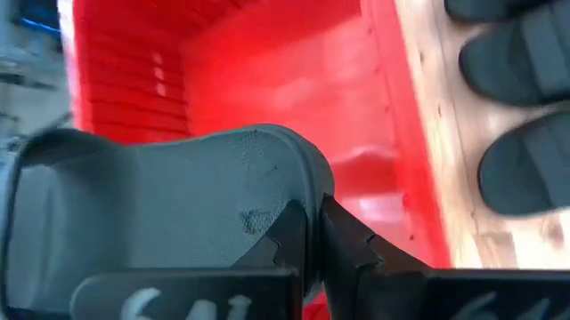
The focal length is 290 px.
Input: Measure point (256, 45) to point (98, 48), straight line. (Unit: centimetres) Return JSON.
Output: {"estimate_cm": 23}
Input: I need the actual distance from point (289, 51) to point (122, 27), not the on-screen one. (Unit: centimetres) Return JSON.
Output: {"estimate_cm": 25}
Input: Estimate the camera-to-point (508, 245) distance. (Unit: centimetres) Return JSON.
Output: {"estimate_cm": 33}
